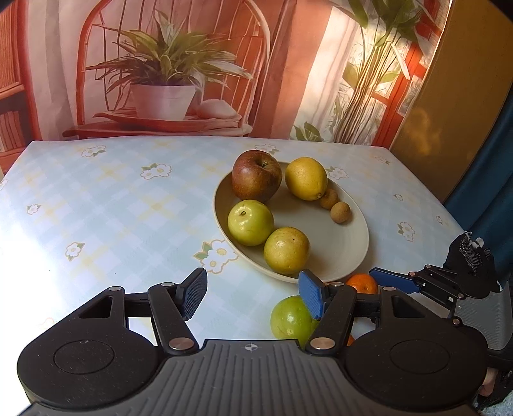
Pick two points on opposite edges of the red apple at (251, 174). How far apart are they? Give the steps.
Real size ≈ 5.9 cm
Opposite edges: (231, 172), (281, 179)
Apparent size = sqrt((281 - 231)^2 + (179 - 172)^2) = 50 px
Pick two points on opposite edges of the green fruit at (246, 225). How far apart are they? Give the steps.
Real size ≈ 4.5 cm
Opposite edges: (236, 240), (263, 204)
Apparent size = sqrt((263 - 236)^2 + (240 - 204)^2) = 45 px
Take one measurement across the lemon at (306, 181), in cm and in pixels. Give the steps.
Real size ≈ 5.8 cm
Opposite edges: (306, 156), (306, 200)
Apparent size = 200 - 156 = 44 px
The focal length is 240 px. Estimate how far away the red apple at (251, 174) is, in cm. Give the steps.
Distance from the camera = focal length * real size / apparent size = 240 * 5.9 / 50 = 28.3 cm
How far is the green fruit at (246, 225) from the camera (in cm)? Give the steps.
Distance from the camera = focal length * real size / apparent size = 240 * 4.5 / 45 = 24.0 cm
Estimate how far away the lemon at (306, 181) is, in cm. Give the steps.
Distance from the camera = focal length * real size / apparent size = 240 * 5.8 / 44 = 31.6 cm
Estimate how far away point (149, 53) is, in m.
0.36
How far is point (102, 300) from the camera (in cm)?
7.8
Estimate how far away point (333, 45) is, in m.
0.43
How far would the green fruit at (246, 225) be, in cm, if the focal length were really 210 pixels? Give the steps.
Distance from the camera = focal length * real size / apparent size = 210 * 4.5 / 45 = 21.0 cm
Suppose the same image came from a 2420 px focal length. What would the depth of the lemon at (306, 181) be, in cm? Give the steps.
Distance from the camera = focal length * real size / apparent size = 2420 * 5.8 / 44 = 319.0 cm
